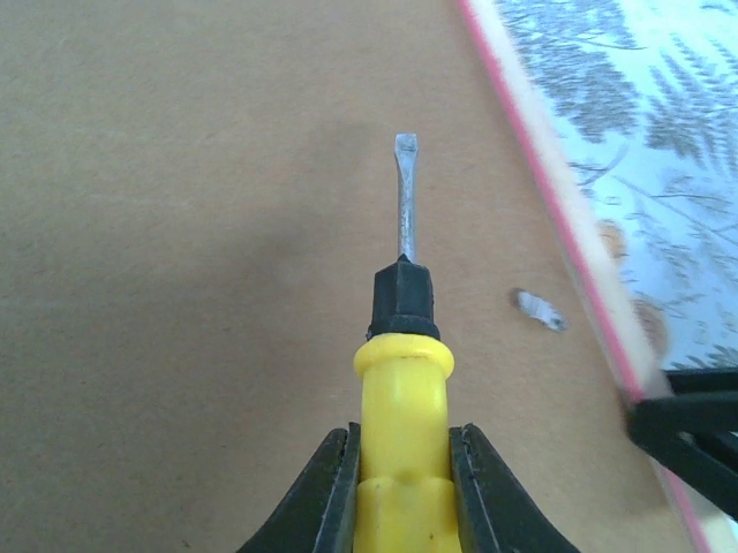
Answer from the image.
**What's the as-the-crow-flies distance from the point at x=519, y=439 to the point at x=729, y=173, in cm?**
20.1 cm

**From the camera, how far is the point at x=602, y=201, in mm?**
212 mm

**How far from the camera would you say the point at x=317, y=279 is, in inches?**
5.7 in

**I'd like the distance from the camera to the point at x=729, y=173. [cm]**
25.0 cm

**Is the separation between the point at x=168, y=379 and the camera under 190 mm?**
Yes

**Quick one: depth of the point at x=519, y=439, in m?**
0.153 m

